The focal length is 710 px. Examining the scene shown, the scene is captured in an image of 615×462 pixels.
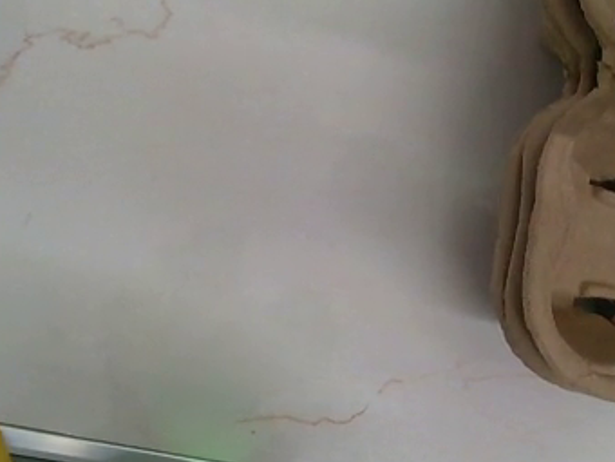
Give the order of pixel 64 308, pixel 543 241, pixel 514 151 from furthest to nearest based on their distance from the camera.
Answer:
pixel 64 308 > pixel 514 151 > pixel 543 241

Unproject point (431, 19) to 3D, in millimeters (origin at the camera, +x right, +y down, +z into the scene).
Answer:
(51, -88, 287)

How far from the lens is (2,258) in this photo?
0.26m

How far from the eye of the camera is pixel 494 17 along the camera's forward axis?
291mm

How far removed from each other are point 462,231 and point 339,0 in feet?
0.34

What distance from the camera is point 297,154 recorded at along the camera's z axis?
0.28 metres

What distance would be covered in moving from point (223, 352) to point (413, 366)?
7.4 cm

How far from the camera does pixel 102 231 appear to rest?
0.27m

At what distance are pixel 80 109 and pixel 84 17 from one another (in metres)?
0.04

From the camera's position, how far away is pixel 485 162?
0.29 m

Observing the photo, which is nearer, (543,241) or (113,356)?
(543,241)

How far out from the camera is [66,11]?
0.876 ft

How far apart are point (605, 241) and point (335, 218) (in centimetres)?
10.3

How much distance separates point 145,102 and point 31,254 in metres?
0.07

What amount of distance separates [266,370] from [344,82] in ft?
0.38

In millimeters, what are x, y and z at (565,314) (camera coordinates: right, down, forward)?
(94, 30, 256)

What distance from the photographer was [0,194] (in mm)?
262

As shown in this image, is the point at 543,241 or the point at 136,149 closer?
the point at 543,241

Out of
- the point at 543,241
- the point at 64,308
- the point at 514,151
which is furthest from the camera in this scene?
the point at 64,308

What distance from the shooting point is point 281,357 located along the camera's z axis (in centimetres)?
27.4

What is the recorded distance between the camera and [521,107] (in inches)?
11.46

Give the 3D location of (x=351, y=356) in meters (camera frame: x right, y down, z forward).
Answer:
(0.017, 0.048, 0.277)

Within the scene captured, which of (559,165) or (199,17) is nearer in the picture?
(559,165)
